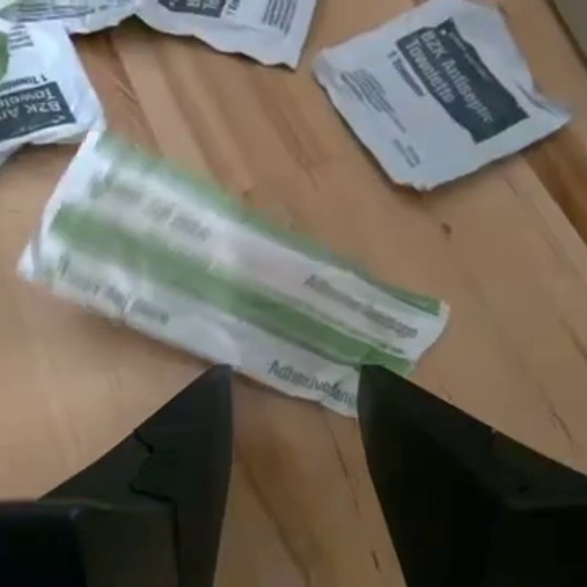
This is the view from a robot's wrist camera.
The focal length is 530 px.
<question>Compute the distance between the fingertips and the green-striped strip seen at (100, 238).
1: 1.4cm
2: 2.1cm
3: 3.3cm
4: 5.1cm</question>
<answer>4</answer>
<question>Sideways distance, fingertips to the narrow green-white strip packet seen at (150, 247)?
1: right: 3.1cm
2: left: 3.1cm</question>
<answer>2</answer>
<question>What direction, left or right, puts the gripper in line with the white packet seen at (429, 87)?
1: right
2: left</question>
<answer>1</answer>
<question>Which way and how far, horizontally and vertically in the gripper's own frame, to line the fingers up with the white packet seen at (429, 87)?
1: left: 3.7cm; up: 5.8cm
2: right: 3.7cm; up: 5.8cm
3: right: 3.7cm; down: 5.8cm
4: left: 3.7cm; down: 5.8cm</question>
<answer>2</answer>
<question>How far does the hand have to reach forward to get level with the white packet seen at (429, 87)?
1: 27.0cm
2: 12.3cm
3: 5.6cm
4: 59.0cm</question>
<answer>3</answer>
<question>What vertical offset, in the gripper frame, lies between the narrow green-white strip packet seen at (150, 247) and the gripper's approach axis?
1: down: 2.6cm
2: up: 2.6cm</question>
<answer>2</answer>
